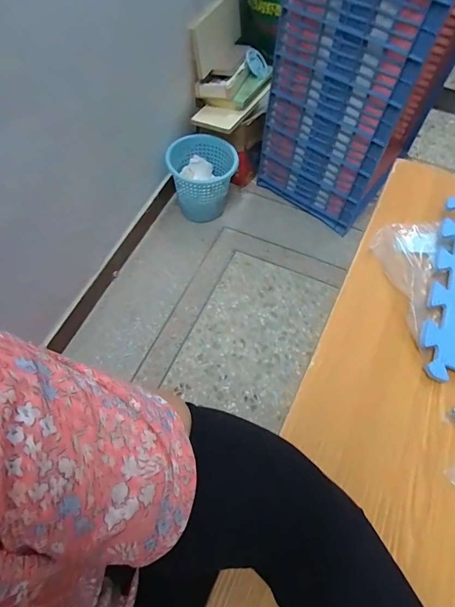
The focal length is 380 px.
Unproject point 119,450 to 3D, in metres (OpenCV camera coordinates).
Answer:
(-0.051, 0.070, 0.182)

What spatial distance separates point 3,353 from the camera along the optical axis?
0.166 m

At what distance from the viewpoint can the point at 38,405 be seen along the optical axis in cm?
16.5

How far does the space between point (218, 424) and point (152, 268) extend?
125.5cm

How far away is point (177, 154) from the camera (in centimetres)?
147.4

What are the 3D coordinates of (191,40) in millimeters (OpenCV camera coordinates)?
(-127, -922, 1340)

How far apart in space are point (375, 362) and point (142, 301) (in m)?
1.064

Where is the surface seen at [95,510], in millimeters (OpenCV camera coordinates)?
(-60, 94, 174)

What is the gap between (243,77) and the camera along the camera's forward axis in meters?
1.484

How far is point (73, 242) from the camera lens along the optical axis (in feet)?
3.785

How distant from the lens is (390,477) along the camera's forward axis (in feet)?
1.272

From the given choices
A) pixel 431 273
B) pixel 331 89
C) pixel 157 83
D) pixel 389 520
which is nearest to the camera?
pixel 389 520

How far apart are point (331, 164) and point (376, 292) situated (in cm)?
102.6

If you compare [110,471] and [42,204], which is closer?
[110,471]

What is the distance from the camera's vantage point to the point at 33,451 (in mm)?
158

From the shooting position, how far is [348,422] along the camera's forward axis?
41.5 centimetres

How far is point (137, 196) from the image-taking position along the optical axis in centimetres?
132.5

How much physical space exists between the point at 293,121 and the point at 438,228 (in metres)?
1.014

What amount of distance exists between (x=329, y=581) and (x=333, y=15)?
1.299m

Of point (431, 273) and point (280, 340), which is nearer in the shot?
point (431, 273)

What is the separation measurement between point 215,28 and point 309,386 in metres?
1.632

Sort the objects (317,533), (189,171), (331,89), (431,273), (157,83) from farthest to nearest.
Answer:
(189,171), (331,89), (157,83), (431,273), (317,533)

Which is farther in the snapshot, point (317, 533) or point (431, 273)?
point (431, 273)
